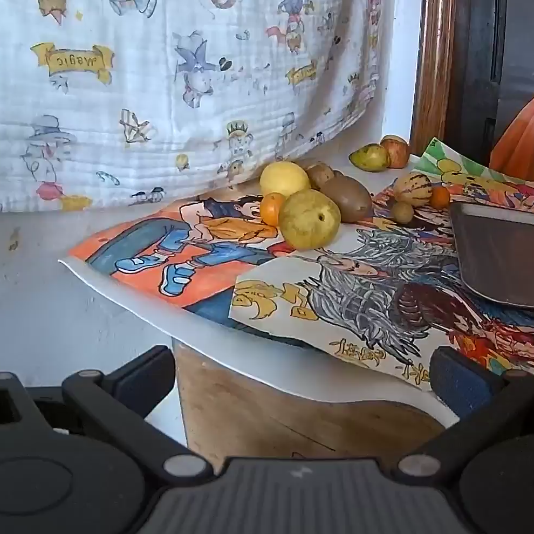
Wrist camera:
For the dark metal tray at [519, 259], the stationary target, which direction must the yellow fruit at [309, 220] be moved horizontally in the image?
right

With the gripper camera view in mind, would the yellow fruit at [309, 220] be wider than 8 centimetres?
no

